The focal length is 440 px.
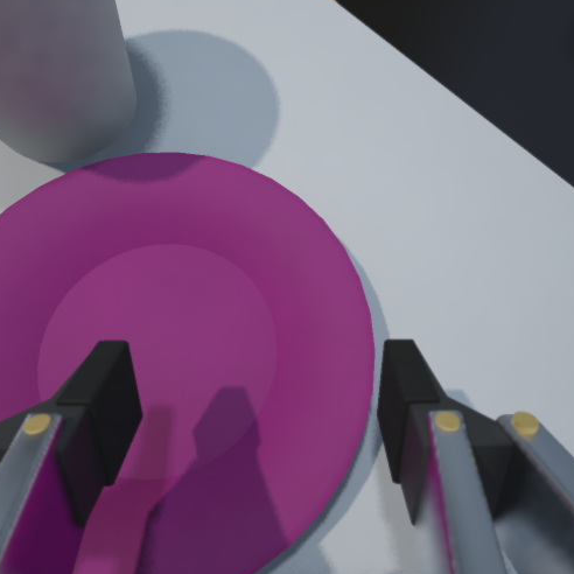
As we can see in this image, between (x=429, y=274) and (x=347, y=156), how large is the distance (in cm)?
6.4

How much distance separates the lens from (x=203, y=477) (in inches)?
5.79

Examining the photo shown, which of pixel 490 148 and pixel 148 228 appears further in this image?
pixel 490 148

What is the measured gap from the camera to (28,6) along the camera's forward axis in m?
0.12

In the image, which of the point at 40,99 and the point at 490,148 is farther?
the point at 490,148

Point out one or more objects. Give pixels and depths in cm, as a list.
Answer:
- plate [207,354]: 16.2 cm
- cup [49,54]: 13.9 cm

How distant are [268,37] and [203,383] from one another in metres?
0.17

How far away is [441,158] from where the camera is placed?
0.20 m

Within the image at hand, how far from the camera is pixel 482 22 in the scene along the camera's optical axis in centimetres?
140.8

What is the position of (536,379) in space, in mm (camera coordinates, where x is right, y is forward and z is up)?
(94, 164, -35)

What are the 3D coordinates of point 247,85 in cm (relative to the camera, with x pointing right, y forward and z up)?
(-1.8, 20.7, 9.5)

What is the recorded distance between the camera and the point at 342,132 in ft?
0.65

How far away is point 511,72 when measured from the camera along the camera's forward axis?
4.403 feet

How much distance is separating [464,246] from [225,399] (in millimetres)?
114

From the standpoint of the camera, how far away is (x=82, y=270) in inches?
6.73

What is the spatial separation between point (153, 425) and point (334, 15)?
0.21 meters

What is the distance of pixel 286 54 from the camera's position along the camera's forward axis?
21.4 centimetres
